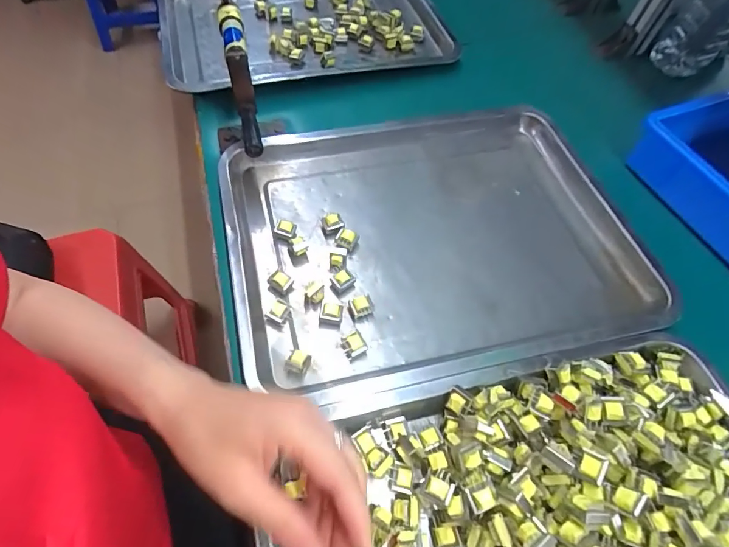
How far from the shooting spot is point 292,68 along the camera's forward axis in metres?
0.544

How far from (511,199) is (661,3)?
34.8 cm

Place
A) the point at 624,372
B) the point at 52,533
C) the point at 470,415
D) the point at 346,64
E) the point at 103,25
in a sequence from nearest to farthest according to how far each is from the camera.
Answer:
the point at 52,533, the point at 470,415, the point at 624,372, the point at 346,64, the point at 103,25

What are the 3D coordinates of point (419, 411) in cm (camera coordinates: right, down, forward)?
(4.3, 11.0, 34.0)

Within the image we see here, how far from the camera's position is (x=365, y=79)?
1.731 ft

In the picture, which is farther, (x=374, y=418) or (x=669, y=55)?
(x=669, y=55)

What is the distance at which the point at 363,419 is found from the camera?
32.5cm

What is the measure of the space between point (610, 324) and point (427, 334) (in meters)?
0.158

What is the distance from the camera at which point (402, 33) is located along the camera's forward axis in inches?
22.68

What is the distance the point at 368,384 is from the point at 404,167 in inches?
10.00

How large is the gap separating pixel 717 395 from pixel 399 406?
0.792ft

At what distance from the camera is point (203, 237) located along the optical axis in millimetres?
2082

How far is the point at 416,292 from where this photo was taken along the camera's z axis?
40.5 cm

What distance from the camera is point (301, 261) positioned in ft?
1.361

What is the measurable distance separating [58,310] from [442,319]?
318 millimetres

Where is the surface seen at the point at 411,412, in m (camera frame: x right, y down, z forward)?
(0.036, 0.110, 0.338)

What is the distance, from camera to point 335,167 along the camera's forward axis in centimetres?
46.3

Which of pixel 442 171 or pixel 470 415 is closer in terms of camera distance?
pixel 470 415

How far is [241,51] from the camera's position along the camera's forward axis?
0.364 m

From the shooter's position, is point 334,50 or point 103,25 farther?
point 103,25

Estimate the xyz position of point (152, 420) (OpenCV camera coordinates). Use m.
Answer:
(-0.124, 0.086, 0.234)

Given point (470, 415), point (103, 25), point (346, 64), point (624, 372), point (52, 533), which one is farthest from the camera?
point (103, 25)

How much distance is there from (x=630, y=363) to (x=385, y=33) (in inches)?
19.74
